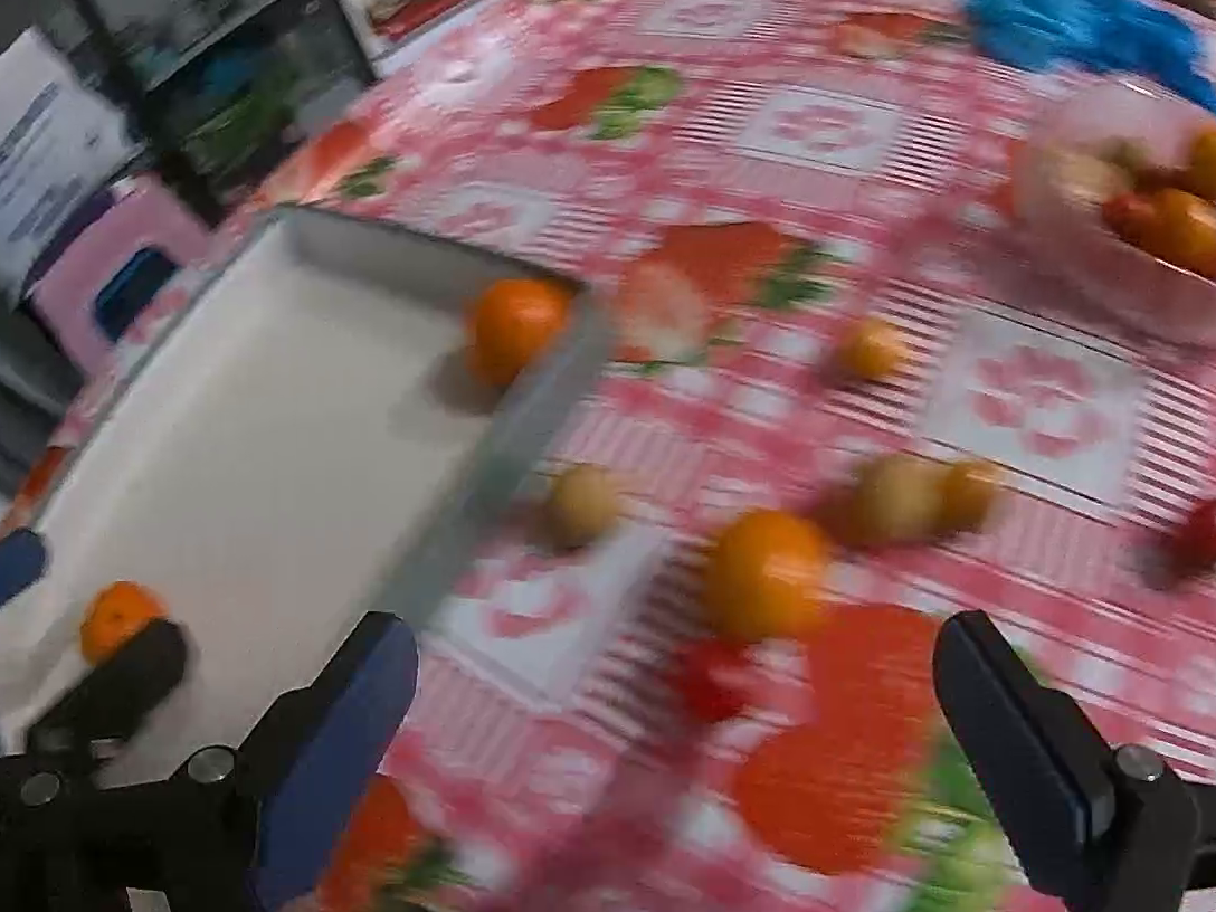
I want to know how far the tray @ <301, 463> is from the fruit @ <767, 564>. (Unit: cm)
Just about 19.1 cm.
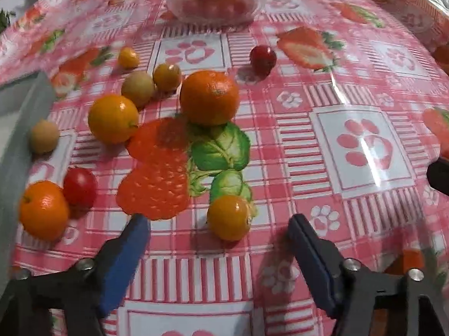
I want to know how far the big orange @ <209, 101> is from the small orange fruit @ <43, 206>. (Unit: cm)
Just about 11.9 cm.
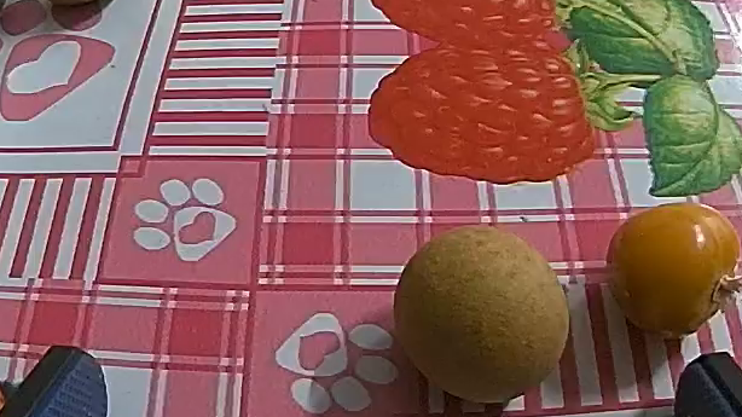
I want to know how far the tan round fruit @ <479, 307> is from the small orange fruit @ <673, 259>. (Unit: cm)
Just about 3.4 cm.
